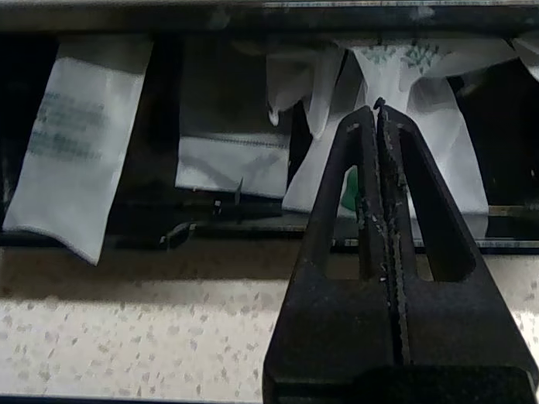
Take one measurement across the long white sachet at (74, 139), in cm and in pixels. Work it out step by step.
Actual size ≈ 2.6 cm
Endpoints: (32, 129), (126, 152)
Apparent size = √((126 − 32)² + (152 − 129)²) = 97 px
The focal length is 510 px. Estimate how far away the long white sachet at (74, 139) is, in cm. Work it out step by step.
Depth = focal length × actual size ÷ apparent size = 510 × 2.6 ÷ 97 = 13.7 cm
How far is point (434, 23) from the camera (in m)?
0.122
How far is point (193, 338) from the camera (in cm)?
20.0
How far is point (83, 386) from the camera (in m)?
0.202
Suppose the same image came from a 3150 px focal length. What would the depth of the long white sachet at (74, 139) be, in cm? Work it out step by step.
Depth = focal length × actual size ÷ apparent size = 3150 × 2.6 ÷ 97 = 84.4 cm
